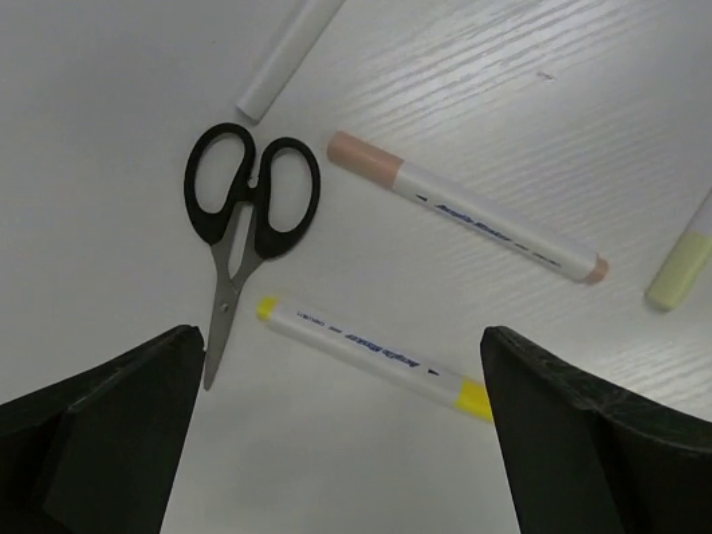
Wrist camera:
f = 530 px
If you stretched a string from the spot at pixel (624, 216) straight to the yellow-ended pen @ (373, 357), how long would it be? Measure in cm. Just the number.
11.6
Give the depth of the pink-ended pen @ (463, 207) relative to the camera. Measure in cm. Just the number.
20.9
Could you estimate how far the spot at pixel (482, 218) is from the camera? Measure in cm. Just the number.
20.8
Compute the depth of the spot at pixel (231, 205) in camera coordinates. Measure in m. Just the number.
0.220
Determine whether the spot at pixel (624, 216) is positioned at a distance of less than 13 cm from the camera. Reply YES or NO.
NO
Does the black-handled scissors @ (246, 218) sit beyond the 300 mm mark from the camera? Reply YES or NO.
NO
